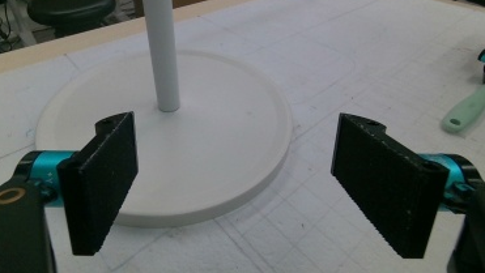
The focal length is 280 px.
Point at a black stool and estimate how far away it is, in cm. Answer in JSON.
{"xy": [69, 8], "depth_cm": 99.7}
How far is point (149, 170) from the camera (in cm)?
19.3
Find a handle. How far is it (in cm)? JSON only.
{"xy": [464, 112], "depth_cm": 26.4}
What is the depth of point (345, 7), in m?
0.492
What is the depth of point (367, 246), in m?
0.167
